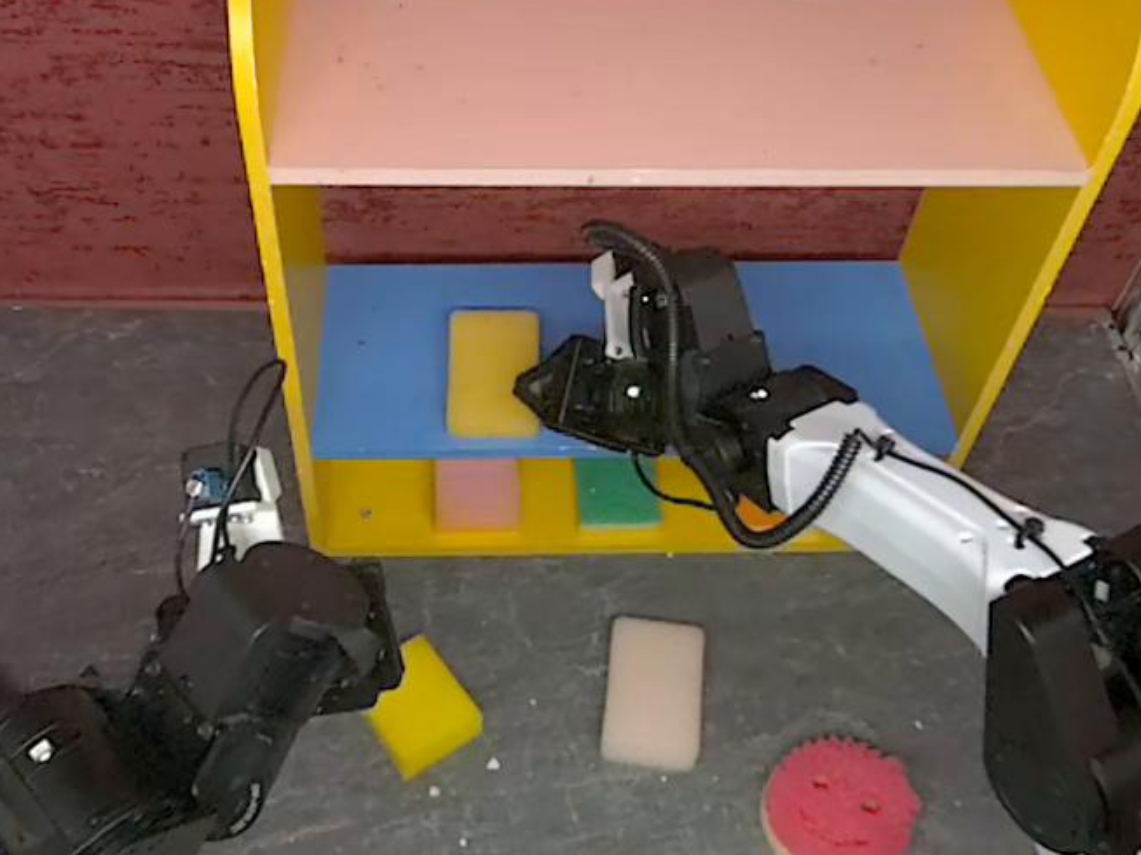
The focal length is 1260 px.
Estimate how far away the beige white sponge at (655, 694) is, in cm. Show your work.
Real size ≈ 11.8 cm
Endpoints: (655, 618), (655, 770)
Size in pixels = 770 − 618 = 152 px
Depth = focal length × real size ÷ size in pixels = 1260 × 11.8 ÷ 152 = 97.8 cm
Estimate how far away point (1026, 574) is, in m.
0.565
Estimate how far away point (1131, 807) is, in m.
0.551
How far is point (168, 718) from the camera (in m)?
0.515
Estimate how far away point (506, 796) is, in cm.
92.3
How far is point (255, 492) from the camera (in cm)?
62.1
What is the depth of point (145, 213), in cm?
118.0
